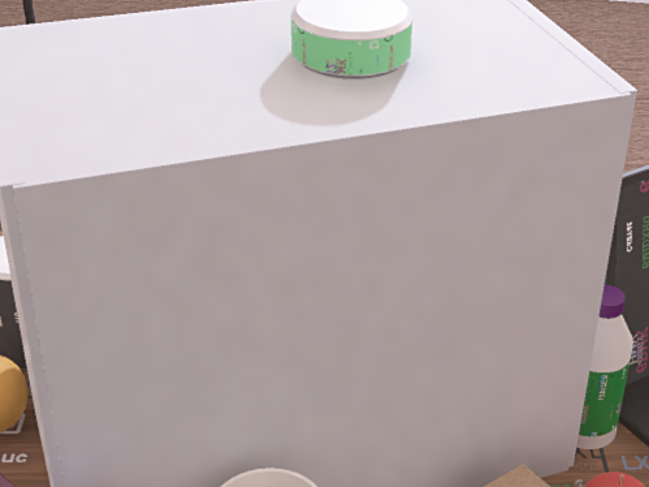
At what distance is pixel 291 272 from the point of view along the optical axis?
0.77 m

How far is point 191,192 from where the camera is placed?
2.336 ft

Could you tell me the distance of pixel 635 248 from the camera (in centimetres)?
99.2

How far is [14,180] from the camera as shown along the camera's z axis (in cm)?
67.9

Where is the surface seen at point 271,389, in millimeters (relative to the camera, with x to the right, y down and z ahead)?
(-37, 103, 819)

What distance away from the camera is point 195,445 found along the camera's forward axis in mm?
824

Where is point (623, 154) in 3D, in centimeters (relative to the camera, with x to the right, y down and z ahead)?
(21.3, -6.4, 81.3)

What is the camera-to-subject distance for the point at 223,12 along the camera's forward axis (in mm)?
891

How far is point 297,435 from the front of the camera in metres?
0.85

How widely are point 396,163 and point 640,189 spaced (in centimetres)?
31.6

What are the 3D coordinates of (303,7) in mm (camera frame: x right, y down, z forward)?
(-14, -164, 811)

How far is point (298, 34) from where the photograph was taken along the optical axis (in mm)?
798

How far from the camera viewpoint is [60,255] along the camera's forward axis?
0.71 meters
